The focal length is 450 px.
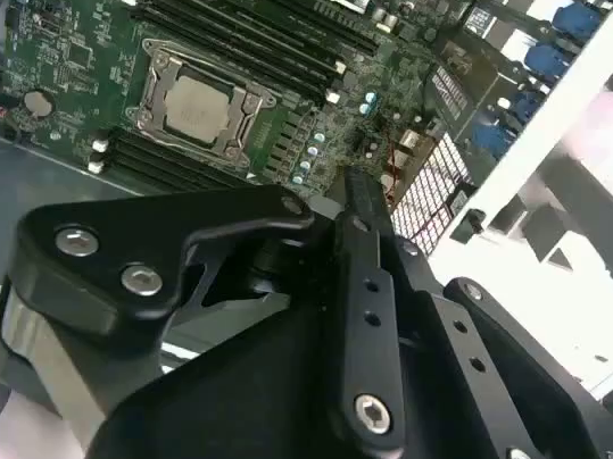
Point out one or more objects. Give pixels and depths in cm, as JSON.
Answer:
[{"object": "CPU socket", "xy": [196, 105], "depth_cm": 33.6}]

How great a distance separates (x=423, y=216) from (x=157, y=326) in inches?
9.03

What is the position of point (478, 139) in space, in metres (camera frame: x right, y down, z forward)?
(0.086, -0.045, 0.221)

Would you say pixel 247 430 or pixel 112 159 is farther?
pixel 112 159

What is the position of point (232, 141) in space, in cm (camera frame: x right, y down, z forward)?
(-5.8, -6.9, 35.5)

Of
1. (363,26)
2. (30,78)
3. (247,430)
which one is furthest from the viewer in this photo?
(30,78)

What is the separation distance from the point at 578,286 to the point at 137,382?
47.3cm

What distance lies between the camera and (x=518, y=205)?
13.95 inches

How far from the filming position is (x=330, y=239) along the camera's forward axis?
0.121 metres

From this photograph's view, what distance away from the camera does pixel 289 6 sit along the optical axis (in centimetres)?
30.0

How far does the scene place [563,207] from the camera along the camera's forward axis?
0.379m

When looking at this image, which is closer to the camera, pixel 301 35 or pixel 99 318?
pixel 99 318

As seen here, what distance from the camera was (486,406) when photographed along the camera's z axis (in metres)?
0.074

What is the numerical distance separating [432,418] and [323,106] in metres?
0.282

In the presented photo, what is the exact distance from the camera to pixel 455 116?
0.243 m

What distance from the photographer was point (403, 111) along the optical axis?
335 mm

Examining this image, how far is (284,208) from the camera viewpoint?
4.53 inches
